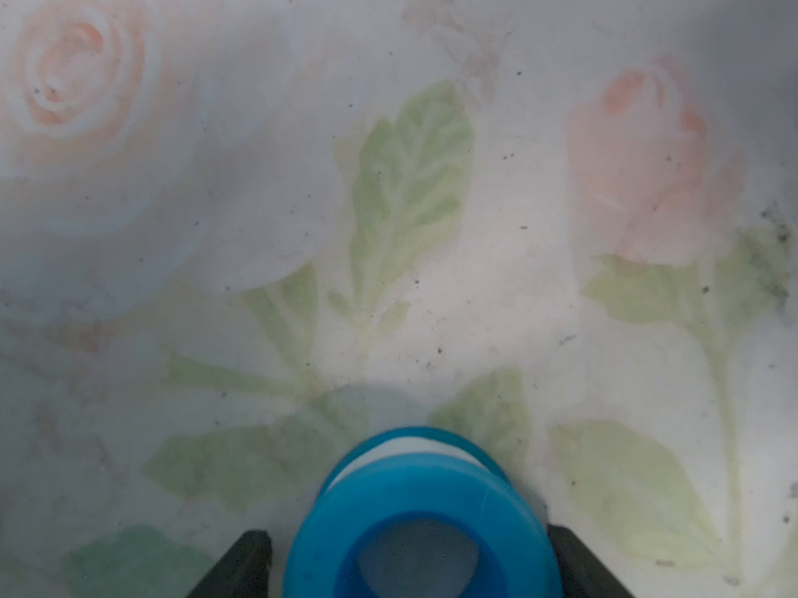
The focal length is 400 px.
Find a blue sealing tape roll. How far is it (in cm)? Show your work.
Position in the image: (415, 472)
Opposite edges: (298, 532), (545, 532)
Size in the image = 545 - 298 = 247 px
Real size ~ 4.8 cm
Distance = focal length * real size / size in the image = 400 * 4.8 / 247 = 7.8 cm
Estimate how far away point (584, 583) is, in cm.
7.4
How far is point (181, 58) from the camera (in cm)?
10.1
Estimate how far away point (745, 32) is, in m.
0.101
